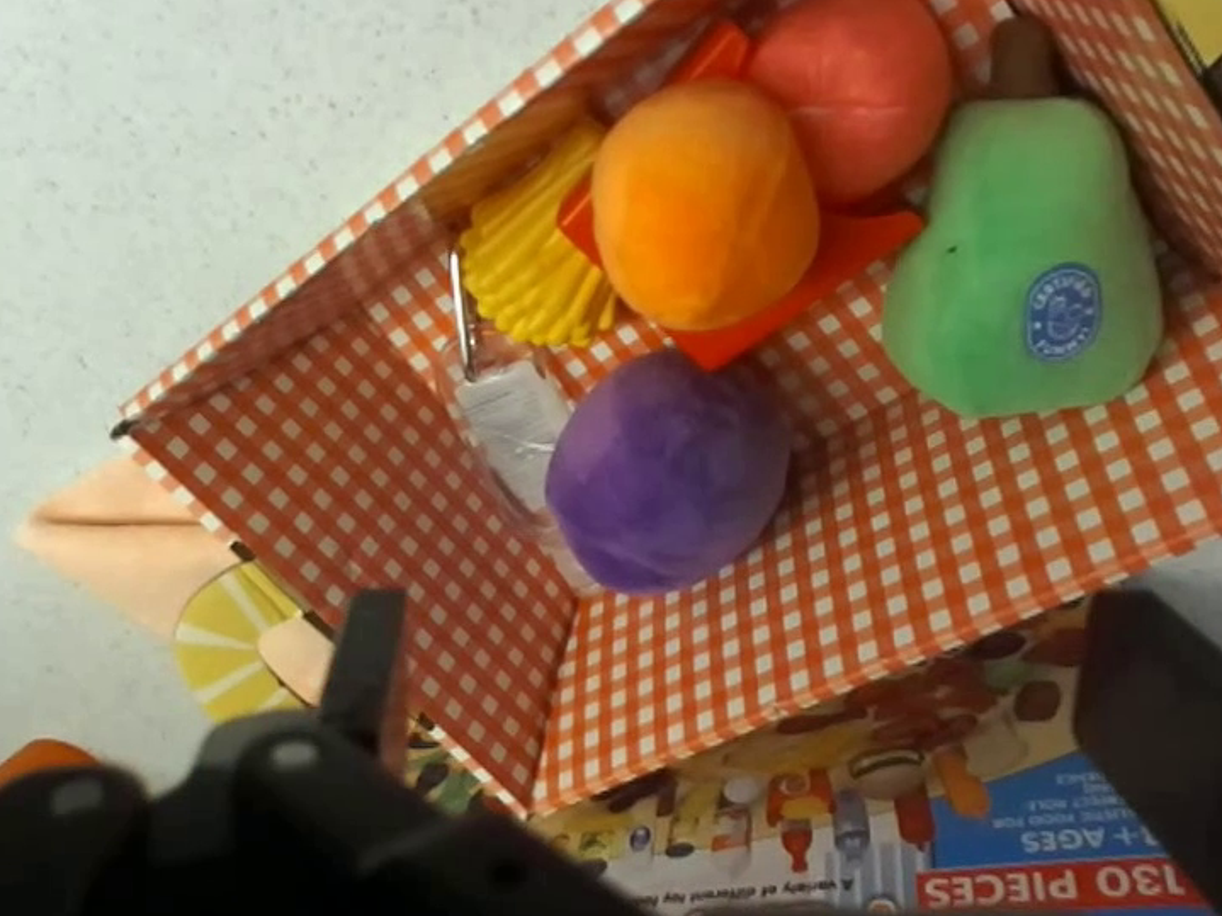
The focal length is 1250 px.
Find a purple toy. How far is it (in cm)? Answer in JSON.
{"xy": [670, 454], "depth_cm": 34.4}
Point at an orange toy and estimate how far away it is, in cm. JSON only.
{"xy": [701, 179], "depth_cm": 28.3}
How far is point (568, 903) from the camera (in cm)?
8.9
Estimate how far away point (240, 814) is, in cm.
11.1
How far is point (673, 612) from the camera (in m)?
0.40
